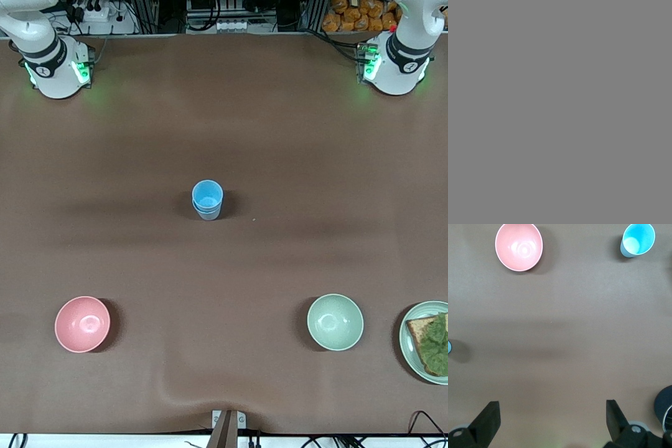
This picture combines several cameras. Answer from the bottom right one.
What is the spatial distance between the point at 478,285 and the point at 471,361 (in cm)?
26.7

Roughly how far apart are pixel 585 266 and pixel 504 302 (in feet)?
0.916

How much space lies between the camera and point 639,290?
1.739 feet

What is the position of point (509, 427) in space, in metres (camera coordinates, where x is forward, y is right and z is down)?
(0.687, -0.190, 0.347)

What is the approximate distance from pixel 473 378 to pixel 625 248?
0.647m

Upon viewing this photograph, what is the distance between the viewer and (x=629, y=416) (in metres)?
0.620

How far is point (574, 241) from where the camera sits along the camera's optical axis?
525 mm

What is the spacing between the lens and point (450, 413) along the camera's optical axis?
0.704m

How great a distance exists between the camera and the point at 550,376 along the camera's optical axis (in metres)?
0.623

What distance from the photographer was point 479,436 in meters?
0.117

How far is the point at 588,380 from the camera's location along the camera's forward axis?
60.9cm

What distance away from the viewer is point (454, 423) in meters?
0.712

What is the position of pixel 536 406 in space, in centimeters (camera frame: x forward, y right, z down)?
(65.4, -8.5, 25.4)

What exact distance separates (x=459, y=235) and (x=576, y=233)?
0.356 metres

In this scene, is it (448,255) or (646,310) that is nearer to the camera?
(646,310)

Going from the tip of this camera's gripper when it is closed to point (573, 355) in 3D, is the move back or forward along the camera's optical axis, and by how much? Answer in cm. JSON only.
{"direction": "forward", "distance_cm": 43.3}

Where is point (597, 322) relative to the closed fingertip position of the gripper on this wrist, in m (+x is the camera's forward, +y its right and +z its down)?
(0.400, 0.125, -0.104)

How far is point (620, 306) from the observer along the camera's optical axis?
1.791 feet

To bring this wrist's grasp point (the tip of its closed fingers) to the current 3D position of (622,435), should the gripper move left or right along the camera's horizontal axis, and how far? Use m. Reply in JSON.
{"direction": "right", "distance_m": 0.040}

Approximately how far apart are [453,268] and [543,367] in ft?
1.407

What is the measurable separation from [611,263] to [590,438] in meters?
0.606

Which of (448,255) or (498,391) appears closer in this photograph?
(448,255)

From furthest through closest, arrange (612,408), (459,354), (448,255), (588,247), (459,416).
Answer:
(459,416) > (459,354) > (448,255) > (588,247) > (612,408)

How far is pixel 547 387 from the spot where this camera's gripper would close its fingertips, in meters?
0.485

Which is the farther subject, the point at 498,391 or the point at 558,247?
the point at 498,391

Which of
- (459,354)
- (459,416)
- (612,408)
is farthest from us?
(459,416)

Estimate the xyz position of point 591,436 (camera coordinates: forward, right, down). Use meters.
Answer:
(0.654, 0.116, 0.368)
